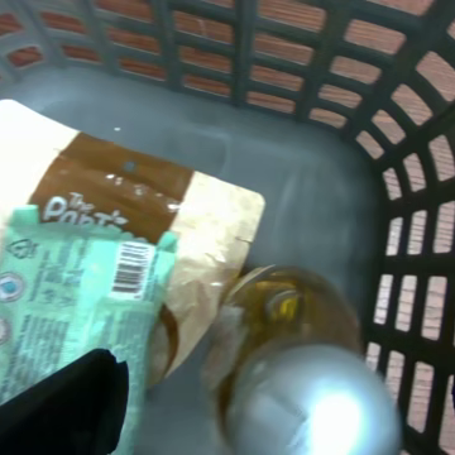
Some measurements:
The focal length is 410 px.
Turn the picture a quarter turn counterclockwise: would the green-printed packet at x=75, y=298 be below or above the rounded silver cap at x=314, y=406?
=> Below.
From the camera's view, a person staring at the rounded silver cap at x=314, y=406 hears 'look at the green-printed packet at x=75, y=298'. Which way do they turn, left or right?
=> Left.
